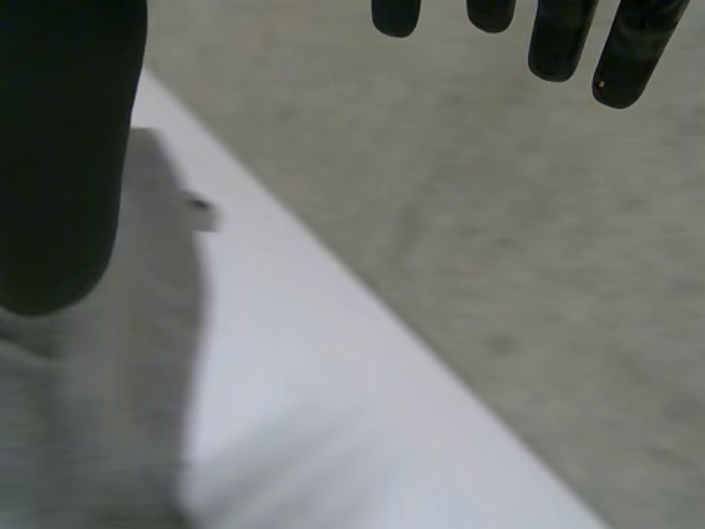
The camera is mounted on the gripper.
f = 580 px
> How much more remote from the camera is the spot at pixel (393, 215) than the spot at pixel (584, 125)? Report lengths in cm. No need to be exact. Tell me briefly.
My estimate is 12 centimeters.
> Is the spot at pixel (642, 385) more remote from the camera than the spot at pixel (381, 212)?
No.
> Find the distance between the spot at pixel (511, 397) and the camera. Report lengths in cm. No need to be exact. Tell me briefly.
Close to 69 centimeters.
> How far off is the spot at pixel (381, 212) from the spot at pixel (440, 268)? Report lengths in cm. No need to be exact. Tell me briefly.
I get 10 centimeters.
